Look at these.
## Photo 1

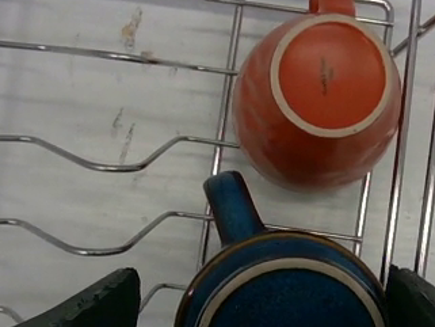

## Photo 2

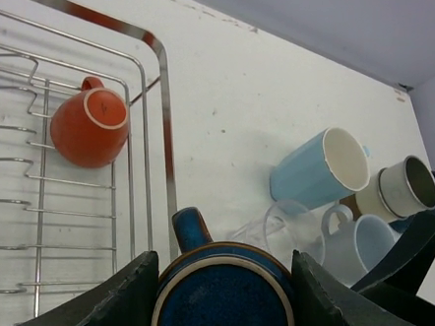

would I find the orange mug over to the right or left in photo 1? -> right
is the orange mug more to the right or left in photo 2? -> left
